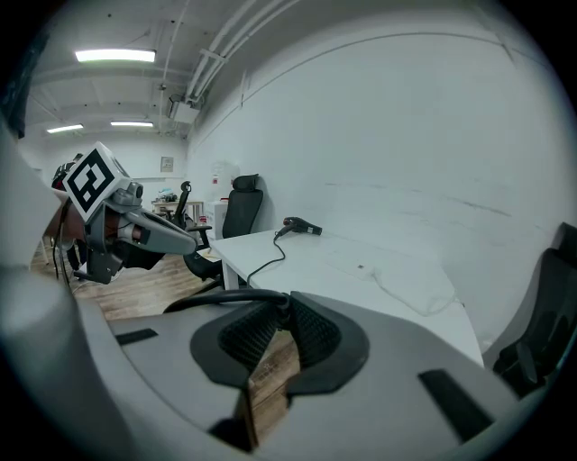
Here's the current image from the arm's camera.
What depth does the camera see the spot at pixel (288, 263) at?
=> 440 mm, roughly.
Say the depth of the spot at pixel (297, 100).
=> It's 851 mm away.
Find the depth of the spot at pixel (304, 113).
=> Estimated at 830 mm.
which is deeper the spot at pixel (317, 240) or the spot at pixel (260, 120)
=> The more distant is the spot at pixel (260, 120).
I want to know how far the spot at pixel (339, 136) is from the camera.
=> 699 mm or so.
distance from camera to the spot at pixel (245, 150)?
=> 1368 mm from the camera.
